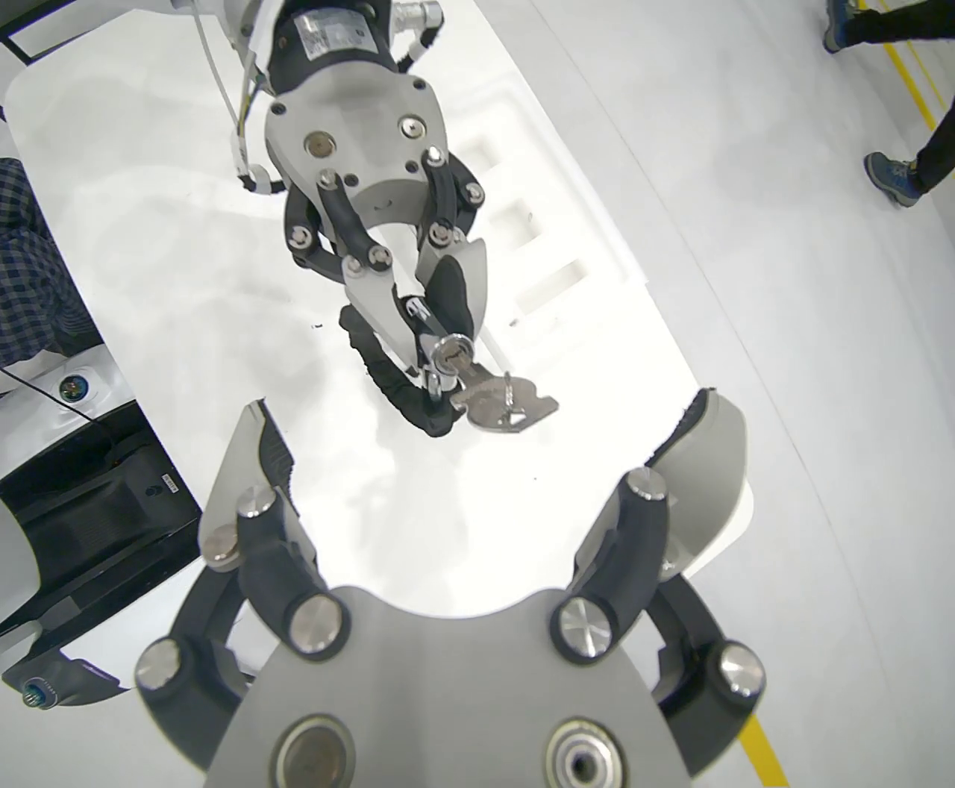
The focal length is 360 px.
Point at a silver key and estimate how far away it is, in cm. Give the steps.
Position in the image: (505, 403)
Edges: (462, 390), (546, 416)
Apparent size = √((546 - 462)² + (416 - 390)²) = 88 px
Real size ≈ 3.0 cm
Depth = focal length · real size / apparent size = 360 · 3.0 / 88 = 12.3 cm
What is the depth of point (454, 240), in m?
0.151
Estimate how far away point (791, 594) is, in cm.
118.0
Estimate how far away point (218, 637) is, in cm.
6.9
